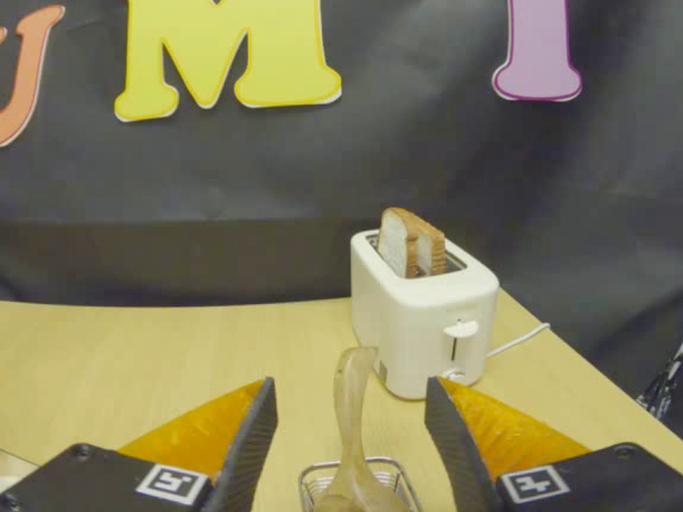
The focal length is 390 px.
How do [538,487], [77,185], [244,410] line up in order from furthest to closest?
[77,185] > [244,410] > [538,487]

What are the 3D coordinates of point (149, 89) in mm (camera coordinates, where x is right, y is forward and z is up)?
(-296, 494, 286)

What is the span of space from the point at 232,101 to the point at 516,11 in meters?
0.435

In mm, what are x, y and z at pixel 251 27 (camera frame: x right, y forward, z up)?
(-129, 452, 363)

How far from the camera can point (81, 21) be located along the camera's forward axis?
44.4cm

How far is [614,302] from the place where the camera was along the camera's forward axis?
57.5cm

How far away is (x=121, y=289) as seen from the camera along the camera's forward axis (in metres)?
0.627

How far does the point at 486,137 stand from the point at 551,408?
41.9 cm

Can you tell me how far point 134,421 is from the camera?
0.371 meters

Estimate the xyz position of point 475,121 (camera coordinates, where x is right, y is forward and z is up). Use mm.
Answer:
(189, 497, 214)

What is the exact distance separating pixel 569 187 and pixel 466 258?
11.08 inches

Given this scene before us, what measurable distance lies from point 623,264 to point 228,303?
70.0 centimetres

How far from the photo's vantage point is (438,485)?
293mm

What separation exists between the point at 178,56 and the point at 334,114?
0.262m

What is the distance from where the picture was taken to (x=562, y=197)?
555 millimetres

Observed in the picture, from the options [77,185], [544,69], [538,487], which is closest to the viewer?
[538,487]

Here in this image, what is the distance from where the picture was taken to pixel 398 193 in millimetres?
554

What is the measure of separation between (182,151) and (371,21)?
34.5 centimetres

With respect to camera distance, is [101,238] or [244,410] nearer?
[244,410]

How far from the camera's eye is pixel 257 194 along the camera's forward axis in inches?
21.77

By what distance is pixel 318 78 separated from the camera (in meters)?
0.481

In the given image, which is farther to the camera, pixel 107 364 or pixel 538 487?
pixel 107 364

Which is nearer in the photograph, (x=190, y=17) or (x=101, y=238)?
(x=190, y=17)
